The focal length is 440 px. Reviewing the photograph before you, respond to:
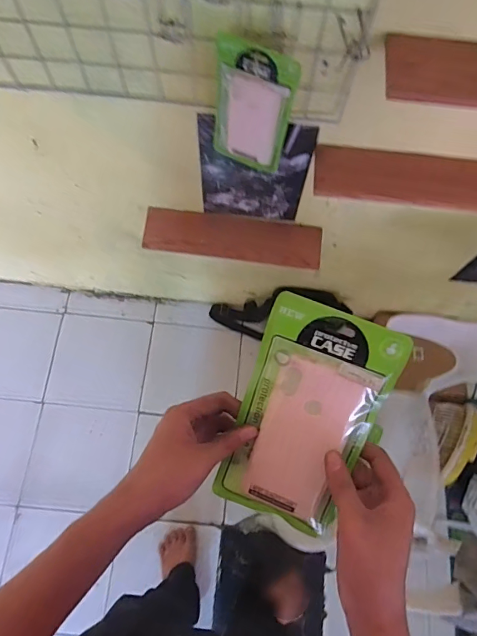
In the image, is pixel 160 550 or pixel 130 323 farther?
pixel 130 323

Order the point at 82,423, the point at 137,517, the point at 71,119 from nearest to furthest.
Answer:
the point at 137,517 → the point at 71,119 → the point at 82,423

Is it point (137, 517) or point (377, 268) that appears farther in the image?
point (377, 268)

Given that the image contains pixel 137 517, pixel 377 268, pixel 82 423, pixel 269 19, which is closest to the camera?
pixel 137 517

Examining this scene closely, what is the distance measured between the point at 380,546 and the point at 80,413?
3.916 ft

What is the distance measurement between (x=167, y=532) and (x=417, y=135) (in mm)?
1162

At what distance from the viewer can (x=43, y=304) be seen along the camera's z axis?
1.476 metres

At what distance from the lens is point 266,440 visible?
0.399 metres

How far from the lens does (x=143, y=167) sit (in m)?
0.890

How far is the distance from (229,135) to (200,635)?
45.94 inches

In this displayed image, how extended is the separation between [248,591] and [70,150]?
1171 mm

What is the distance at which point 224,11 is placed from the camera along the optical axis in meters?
0.566

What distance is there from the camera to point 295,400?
38.0 centimetres

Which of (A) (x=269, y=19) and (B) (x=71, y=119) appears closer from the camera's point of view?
(A) (x=269, y=19)

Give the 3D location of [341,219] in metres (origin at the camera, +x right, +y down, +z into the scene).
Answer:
(0.227, -0.217, 0.981)

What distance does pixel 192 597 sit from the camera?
116.4cm

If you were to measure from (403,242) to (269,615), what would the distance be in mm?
1032

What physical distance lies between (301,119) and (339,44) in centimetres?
12.5

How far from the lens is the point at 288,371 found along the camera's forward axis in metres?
0.373

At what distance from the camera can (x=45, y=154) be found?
862mm

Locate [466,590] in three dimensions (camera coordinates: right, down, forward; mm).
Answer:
(352, 421, 686)

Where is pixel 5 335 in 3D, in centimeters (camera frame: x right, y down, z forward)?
(-76.2, 5.7, 145.1)

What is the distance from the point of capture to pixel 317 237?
0.989 m
